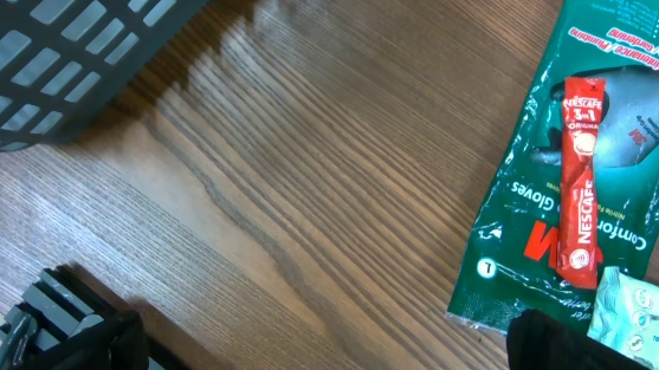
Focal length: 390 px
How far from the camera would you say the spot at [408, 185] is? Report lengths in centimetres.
30.1
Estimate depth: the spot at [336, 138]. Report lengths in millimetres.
304
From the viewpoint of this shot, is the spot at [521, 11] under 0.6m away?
yes
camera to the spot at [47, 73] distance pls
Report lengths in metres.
0.221
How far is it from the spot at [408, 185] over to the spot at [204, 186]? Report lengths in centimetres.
16.0
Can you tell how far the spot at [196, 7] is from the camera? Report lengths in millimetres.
293
